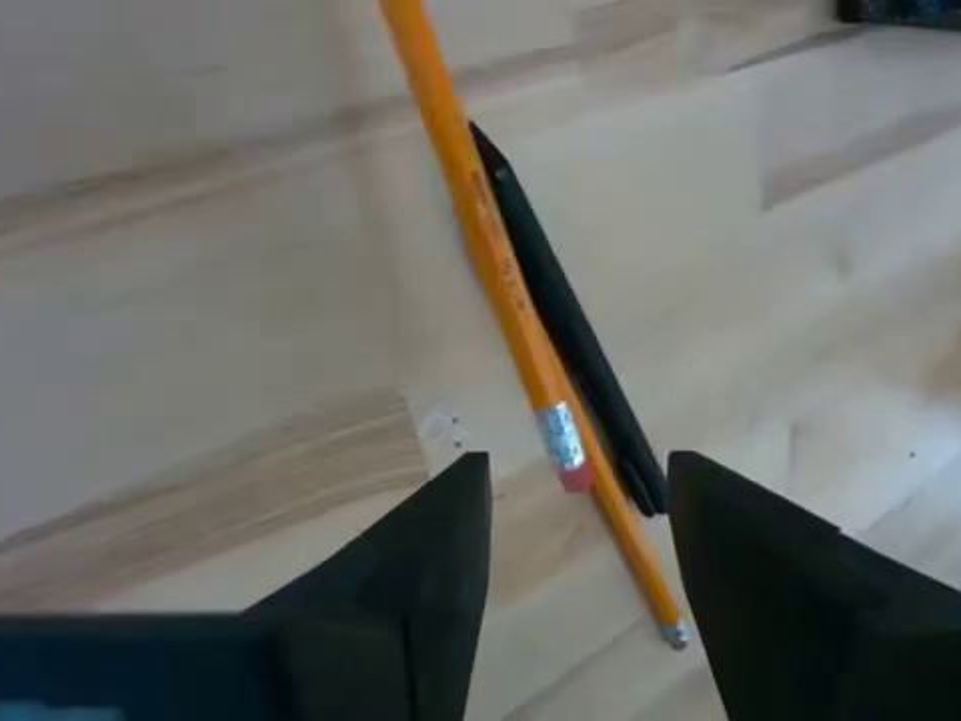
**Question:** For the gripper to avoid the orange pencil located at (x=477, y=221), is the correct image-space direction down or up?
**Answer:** Down.

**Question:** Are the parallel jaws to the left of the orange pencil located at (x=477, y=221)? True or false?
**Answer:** False.

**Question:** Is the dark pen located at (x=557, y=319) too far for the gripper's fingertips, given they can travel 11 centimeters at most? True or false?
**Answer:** False.

